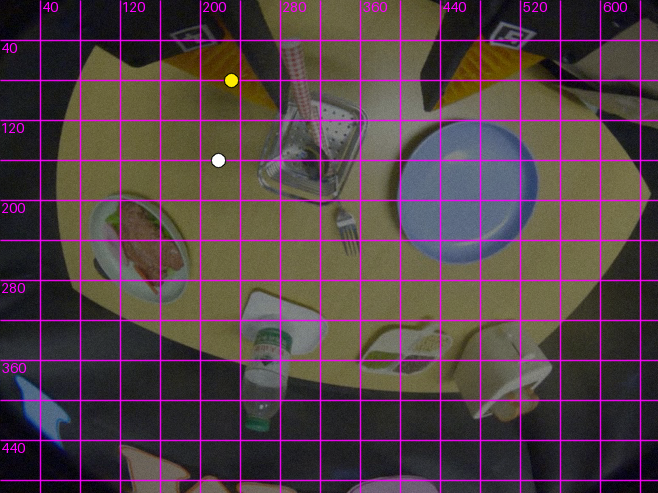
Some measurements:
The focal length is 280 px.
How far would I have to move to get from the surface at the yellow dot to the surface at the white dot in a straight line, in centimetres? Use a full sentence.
Going straight from the surface at the yellow dot to the surface at the white dot covers 24.3 cm.
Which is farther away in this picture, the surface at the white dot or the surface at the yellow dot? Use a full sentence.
Between the surface at the white dot and the surface at the yellow dot, the greater distance from the camera belongs to the surface at the white dot.
